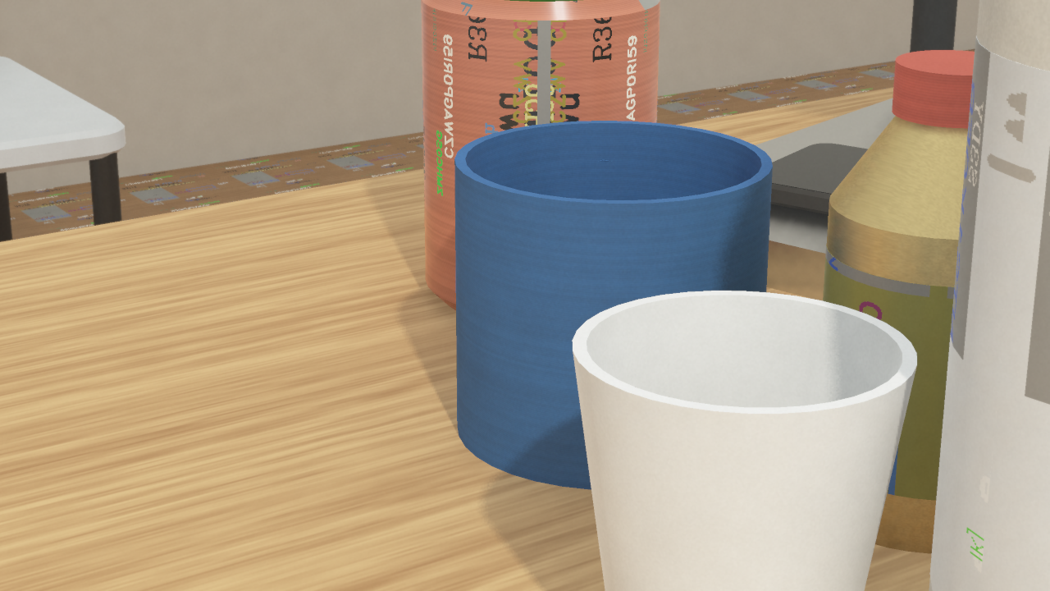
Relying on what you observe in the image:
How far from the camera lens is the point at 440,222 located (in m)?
0.62

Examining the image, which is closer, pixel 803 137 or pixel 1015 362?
pixel 1015 362

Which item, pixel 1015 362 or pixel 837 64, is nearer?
pixel 1015 362

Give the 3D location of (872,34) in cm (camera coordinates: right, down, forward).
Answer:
(80.6, -60.6, 425.4)

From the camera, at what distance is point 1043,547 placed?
1.081 ft

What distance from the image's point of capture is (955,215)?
0.44 meters

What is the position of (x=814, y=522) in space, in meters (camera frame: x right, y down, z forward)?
(0.058, 0.045, 0.366)

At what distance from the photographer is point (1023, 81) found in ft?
1.03

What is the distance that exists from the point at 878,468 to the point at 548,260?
0.14 m

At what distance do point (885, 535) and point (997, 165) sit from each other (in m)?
0.17

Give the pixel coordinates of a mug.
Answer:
[584,263]

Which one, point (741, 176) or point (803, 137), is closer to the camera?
point (741, 176)

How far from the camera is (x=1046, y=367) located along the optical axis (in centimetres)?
32.1

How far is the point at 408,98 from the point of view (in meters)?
3.62

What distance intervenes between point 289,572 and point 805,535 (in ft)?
0.48

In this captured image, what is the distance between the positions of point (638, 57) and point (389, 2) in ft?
9.81

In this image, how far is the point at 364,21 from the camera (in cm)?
352.1

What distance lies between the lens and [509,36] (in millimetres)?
585
